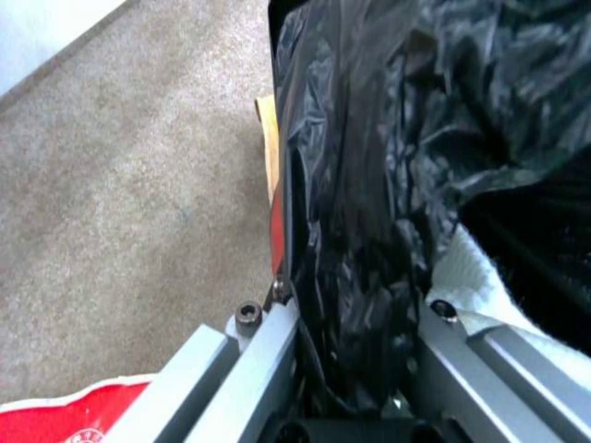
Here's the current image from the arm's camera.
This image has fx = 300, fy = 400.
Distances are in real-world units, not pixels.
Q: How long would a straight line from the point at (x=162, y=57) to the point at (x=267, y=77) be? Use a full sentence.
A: The distance separating the point at (x=162, y=57) and the point at (x=267, y=77) is roughly 185 millimetres.
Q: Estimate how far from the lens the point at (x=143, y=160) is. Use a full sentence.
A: The camera's distance to the point at (x=143, y=160) comes out to 411 millimetres.
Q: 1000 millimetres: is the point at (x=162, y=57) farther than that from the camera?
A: no
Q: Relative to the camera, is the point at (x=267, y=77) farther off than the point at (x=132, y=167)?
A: yes
